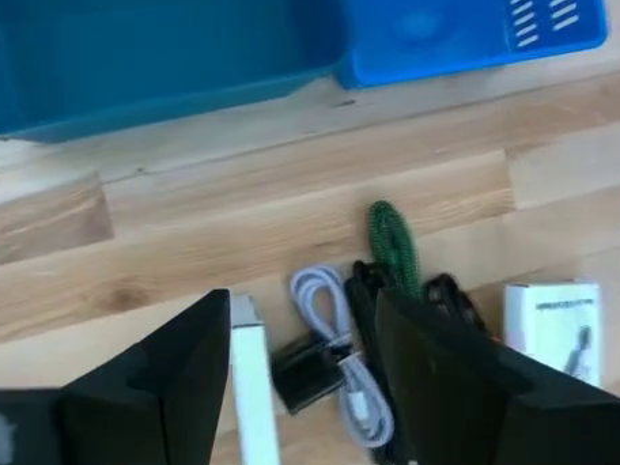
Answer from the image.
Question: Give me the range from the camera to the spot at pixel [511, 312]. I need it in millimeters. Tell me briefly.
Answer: That's 277 mm.

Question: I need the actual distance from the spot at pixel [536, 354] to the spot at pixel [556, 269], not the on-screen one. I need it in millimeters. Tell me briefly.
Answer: Just about 79 mm.

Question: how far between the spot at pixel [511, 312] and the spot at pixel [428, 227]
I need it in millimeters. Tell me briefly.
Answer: It's about 71 mm.

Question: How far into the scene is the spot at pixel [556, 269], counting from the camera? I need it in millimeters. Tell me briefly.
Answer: 327 mm or so.

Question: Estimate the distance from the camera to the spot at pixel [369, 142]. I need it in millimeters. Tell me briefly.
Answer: It's about 288 mm away.

